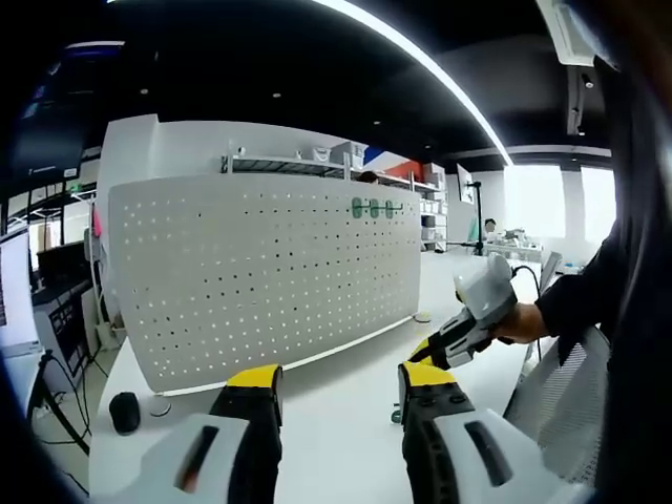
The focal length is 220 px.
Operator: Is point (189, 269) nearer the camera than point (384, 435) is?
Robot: nope
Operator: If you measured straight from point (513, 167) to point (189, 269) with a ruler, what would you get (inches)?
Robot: approximately 242 in
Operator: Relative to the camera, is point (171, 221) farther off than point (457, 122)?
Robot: nope
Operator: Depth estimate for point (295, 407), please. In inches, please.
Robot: approximately 12 in
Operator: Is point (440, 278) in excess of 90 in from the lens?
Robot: nope
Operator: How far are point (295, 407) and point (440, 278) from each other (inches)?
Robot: approximately 38 in
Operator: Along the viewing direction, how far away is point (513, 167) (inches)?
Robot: approximately 149 in
